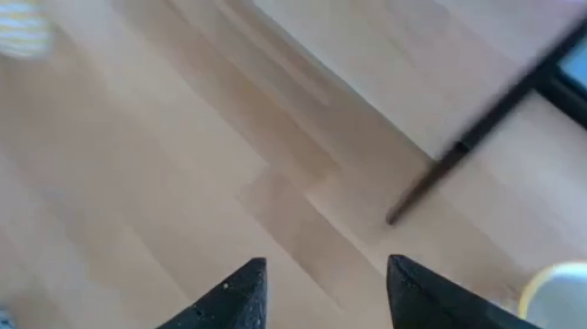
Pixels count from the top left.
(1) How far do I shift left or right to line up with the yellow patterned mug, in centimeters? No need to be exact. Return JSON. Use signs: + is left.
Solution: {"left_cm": 29}
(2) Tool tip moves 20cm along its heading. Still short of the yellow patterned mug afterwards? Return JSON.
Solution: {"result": true}
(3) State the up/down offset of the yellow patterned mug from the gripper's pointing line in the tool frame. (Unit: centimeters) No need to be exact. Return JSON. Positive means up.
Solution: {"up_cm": 10}
